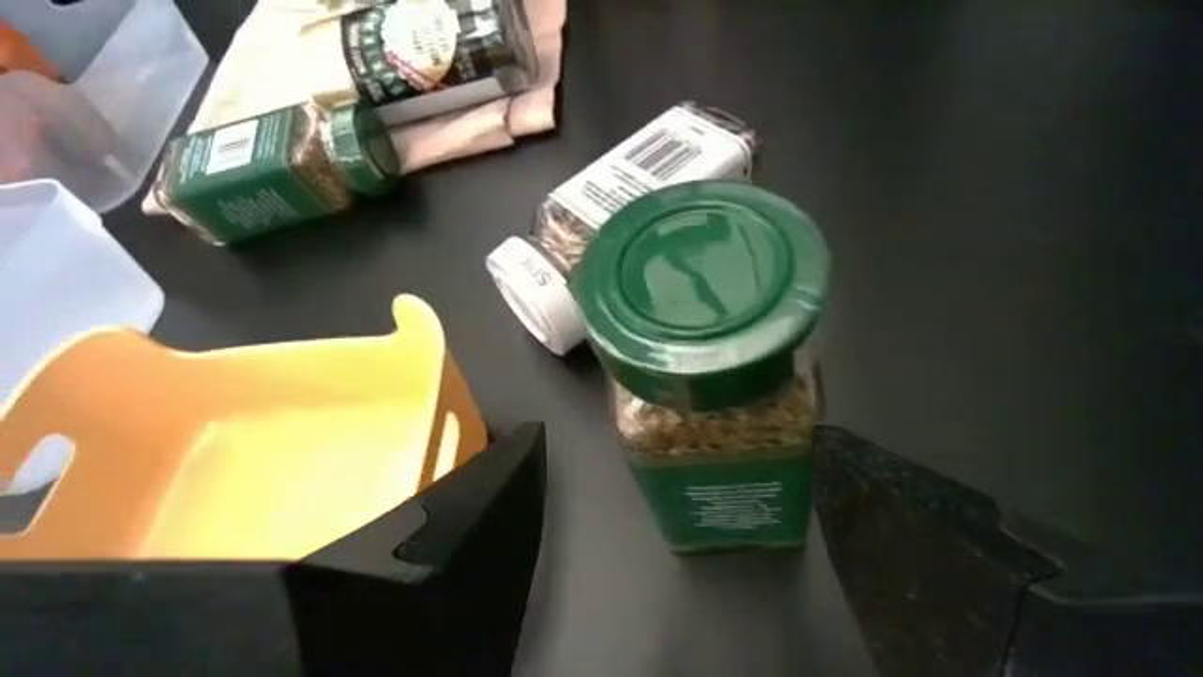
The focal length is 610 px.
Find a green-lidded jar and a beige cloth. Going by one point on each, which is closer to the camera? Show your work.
Green-lidded jar: pixel (273, 170), depth ≈ 28.6 cm
Beige cloth: pixel (256, 85), depth ≈ 40.8 cm
Compare the depths: 28.6 < 40.8
Closer to the camera: green-lidded jar
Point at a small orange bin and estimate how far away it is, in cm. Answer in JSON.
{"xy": [252, 448], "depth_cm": 23.8}
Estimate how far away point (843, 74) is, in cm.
29.6
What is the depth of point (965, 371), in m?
0.20
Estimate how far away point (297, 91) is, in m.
0.39
